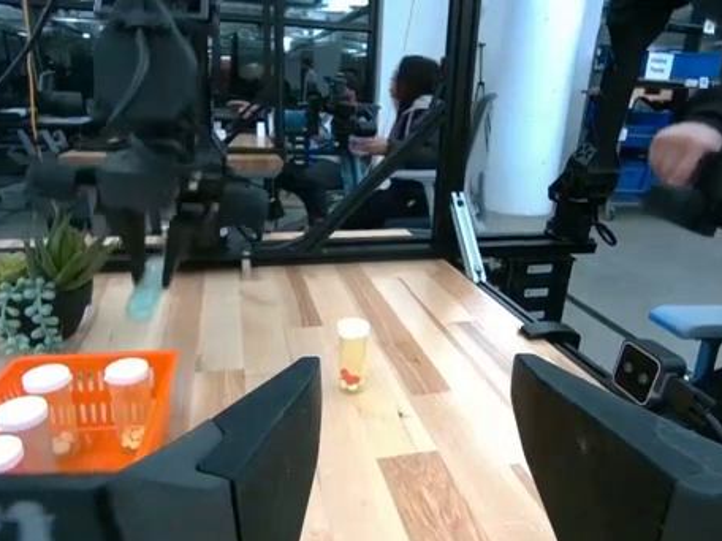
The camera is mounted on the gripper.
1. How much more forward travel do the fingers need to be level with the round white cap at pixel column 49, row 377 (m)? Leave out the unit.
0.194
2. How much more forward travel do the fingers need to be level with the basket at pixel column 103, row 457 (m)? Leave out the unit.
0.193
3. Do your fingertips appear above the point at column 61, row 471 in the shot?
yes
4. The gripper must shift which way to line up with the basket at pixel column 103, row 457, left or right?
left
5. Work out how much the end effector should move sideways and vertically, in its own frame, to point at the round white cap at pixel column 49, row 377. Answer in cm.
left 22.2 / down 11.1
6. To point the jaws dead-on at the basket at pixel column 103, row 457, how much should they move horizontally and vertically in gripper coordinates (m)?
left 0.198 / down 0.173
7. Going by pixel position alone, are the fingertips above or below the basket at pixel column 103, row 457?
above
